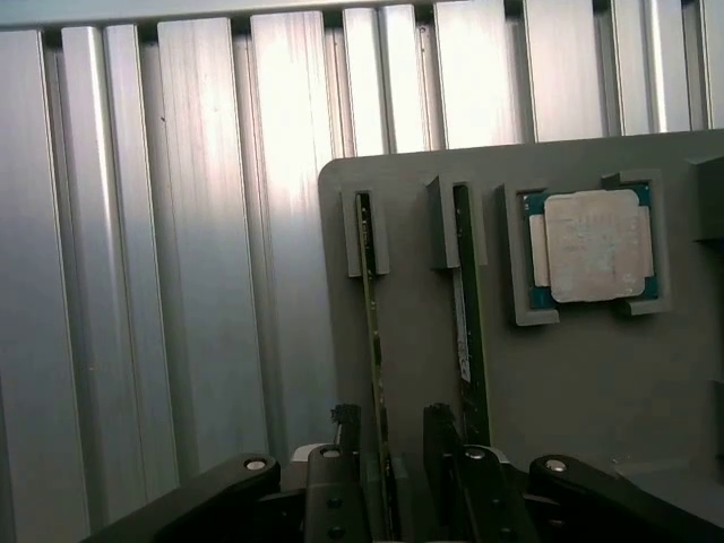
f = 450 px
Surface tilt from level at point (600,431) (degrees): 2
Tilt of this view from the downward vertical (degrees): 2
